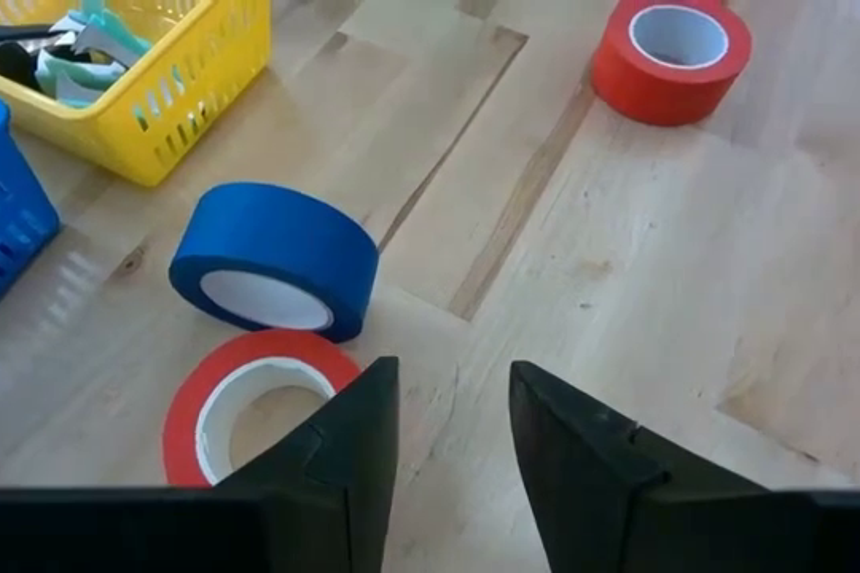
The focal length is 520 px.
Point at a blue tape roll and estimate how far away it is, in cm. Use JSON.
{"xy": [273, 268], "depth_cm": 13.6}
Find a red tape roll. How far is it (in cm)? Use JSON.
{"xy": [220, 390], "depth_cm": 15.4}
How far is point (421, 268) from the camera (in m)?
0.200
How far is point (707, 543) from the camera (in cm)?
4.6
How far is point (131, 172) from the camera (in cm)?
20.4
